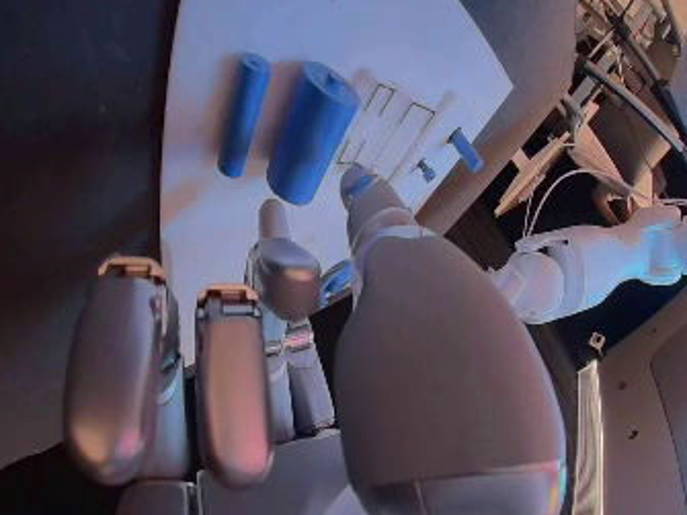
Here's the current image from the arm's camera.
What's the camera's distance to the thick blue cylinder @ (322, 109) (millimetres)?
116 mm.
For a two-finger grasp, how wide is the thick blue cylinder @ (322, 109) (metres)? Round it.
0.03 m.
